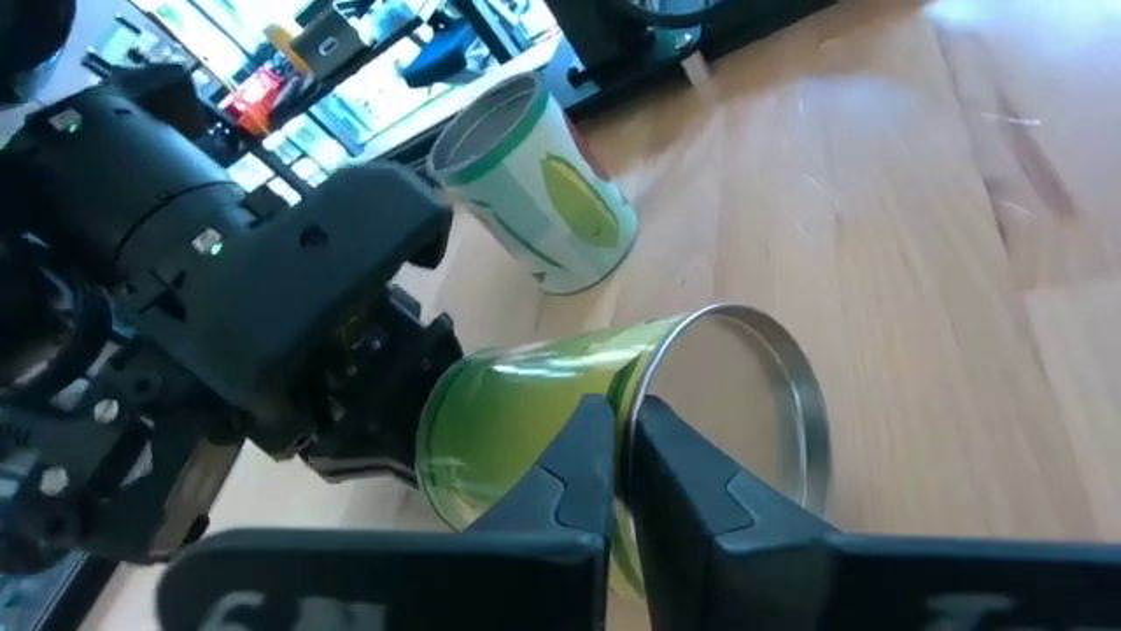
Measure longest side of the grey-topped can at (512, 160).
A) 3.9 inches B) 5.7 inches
A
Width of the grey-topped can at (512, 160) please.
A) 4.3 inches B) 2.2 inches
B
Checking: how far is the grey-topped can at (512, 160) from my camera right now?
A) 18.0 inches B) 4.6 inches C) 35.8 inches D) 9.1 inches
D
